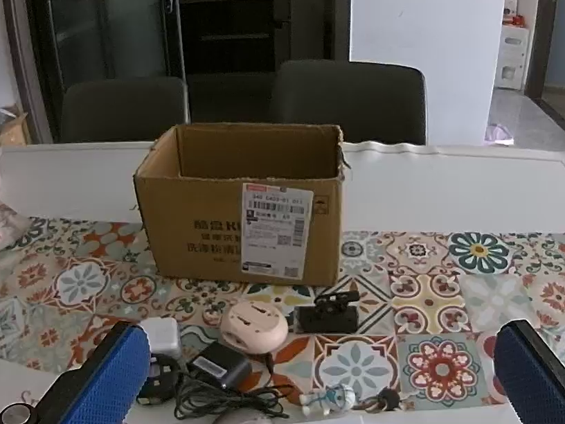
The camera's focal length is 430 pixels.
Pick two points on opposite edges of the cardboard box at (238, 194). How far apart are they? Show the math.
Real size: about 20.9 cm
Opposite edges: (236, 281), (240, 124)
Apparent size = sqrt((240 - 236)^2 + (281 - 124)^2) = 157 px
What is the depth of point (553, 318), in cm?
46.9
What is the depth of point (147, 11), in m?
1.614
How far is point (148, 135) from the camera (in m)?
0.926
